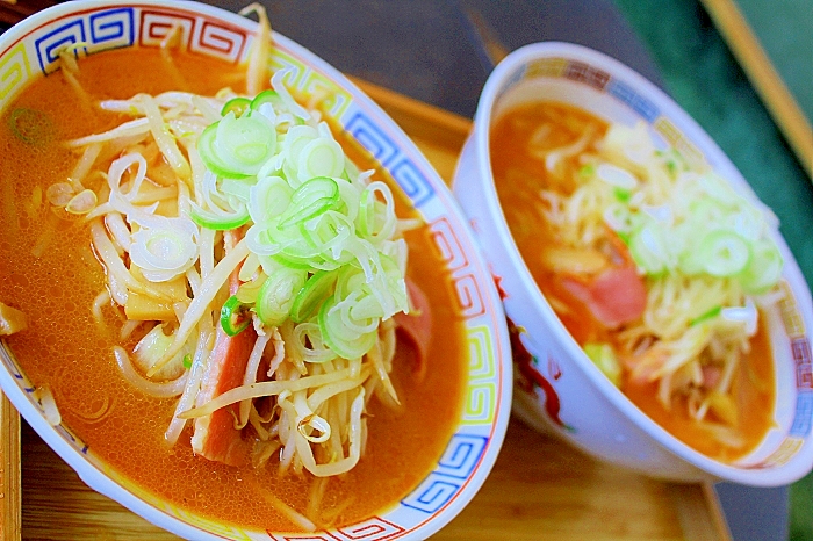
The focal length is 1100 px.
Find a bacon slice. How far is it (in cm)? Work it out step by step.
Pixel: (217, 383)
Edge pixels: (217, 460), (234, 239)
Apparent span = √((234 - 217)² + (460 - 239)²) = 222 px
Actual span ≈ 6.7 cm
Distance = focal length × actual span / apparent span = 1100 × 6.7 / 222 = 33.2 cm
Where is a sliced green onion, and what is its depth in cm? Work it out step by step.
Pixel: (343, 332)
Edge pixels: (319, 310), (364, 354)
Apparent span = √((364 - 319)² + (354 - 310)²) = 63 px
Actual span ≈ 1.9 cm
Distance = focal length × actual span / apparent span = 1100 × 1.9 / 63 = 33.2 cm
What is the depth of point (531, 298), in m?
0.389
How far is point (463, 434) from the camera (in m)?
0.377
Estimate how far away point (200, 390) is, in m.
0.333
